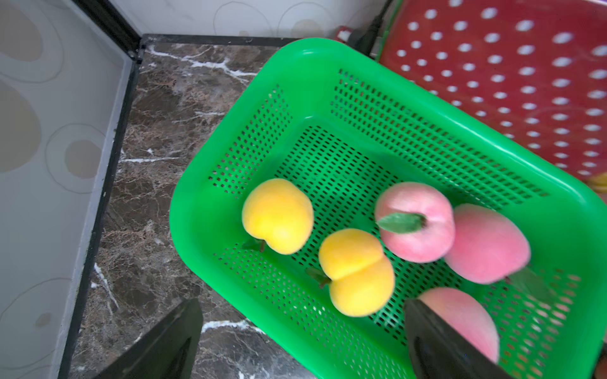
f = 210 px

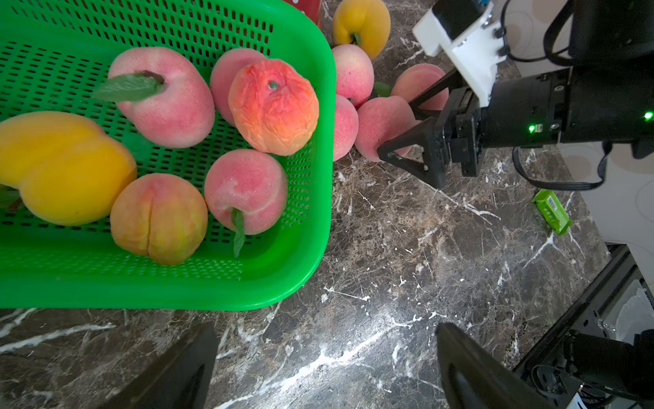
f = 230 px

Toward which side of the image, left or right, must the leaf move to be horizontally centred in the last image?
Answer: Right.
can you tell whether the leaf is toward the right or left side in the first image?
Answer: Right.
